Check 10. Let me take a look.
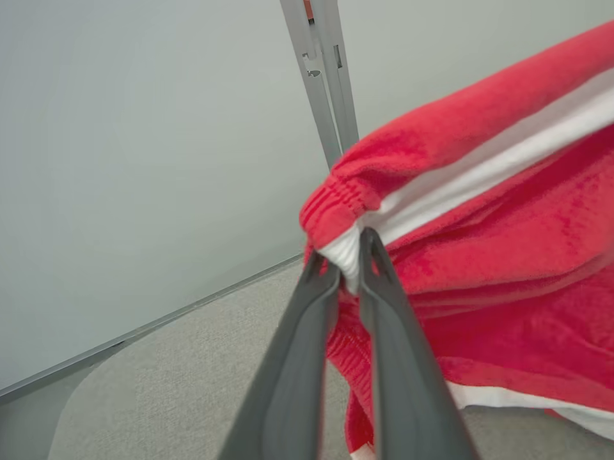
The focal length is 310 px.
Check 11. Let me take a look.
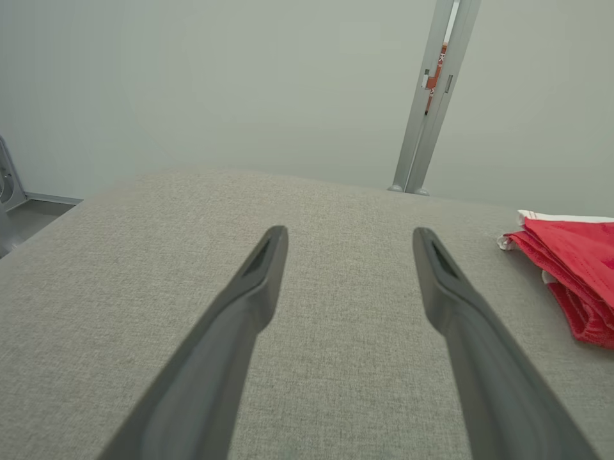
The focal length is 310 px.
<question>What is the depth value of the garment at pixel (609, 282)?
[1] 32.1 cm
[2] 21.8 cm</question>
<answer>[2] 21.8 cm</answer>
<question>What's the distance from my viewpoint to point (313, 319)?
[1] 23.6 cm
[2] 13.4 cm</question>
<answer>[1] 23.6 cm</answer>
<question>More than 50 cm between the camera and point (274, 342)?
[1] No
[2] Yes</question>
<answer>[1] No</answer>
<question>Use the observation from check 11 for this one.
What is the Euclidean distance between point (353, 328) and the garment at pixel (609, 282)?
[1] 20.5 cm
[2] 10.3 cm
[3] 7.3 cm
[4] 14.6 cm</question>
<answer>[1] 20.5 cm</answer>
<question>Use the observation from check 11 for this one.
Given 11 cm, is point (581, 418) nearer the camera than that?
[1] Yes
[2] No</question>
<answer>[2] No</answer>
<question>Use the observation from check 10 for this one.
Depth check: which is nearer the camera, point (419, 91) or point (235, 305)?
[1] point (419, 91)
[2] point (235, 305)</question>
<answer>[2] point (235, 305)</answer>
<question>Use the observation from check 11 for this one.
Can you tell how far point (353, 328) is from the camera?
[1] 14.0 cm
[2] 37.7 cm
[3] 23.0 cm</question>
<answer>[3] 23.0 cm</answer>
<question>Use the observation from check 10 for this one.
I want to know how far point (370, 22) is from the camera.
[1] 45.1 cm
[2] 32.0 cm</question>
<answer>[1] 45.1 cm</answer>
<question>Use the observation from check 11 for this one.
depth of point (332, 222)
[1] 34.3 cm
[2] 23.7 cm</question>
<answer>[1] 34.3 cm</answer>
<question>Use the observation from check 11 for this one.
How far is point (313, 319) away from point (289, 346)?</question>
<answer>2.8 cm.</answer>
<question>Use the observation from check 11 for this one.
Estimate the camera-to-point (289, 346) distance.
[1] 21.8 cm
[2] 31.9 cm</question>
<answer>[1] 21.8 cm</answer>
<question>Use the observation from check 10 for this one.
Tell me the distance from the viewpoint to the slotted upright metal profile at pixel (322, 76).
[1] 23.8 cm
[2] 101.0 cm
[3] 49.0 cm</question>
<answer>[3] 49.0 cm</answer>
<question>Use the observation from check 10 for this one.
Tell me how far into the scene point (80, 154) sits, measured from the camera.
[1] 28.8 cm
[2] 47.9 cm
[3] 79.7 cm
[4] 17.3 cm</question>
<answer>[2] 47.9 cm</answer>
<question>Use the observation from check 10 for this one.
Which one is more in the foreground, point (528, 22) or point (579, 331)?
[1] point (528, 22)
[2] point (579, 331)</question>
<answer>[2] point (579, 331)</answer>
